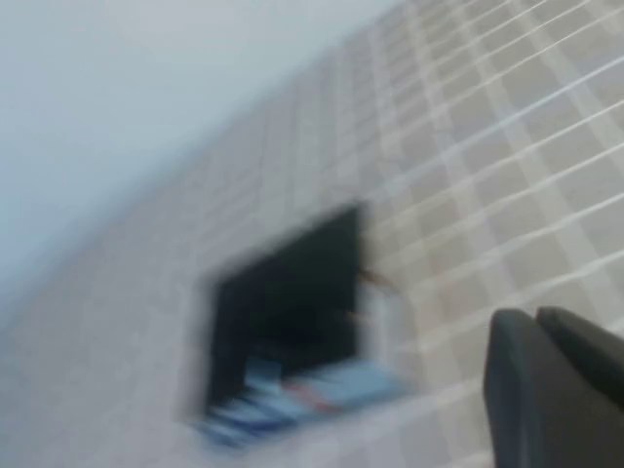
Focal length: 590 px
What depth would a depth sensor at the camera report for the spot at (252, 354)?
(a) 64.4 centimetres
(b) 42.1 centimetres
-> b
Any idea how far the spot at (487, 426) is from the case at (292, 321)?
(a) 15.2 centimetres
(b) 42.9 centimetres
(c) 25.5 centimetres
-> a
For the spot at (604, 82) and the spot at (245, 207), whose distance to the camera is larger?
(a) the spot at (604, 82)
(b) the spot at (245, 207)
-> b
So how far away from us is the case at (292, 321) in this picture?
(a) 61.3 centimetres
(b) 91.7 centimetres
(c) 40.9 centimetres
-> c
Which of the spot at (152, 141) and the spot at (233, 427) is at the front, depth-wise?
(a) the spot at (233, 427)
(b) the spot at (152, 141)
-> a
Tell me how far into the scene the spot at (487, 426) sits, measured from the camera.
(a) 30.5 centimetres
(b) 6.8 centimetres
(c) 14.4 centimetres
(d) 3.2 centimetres
-> a
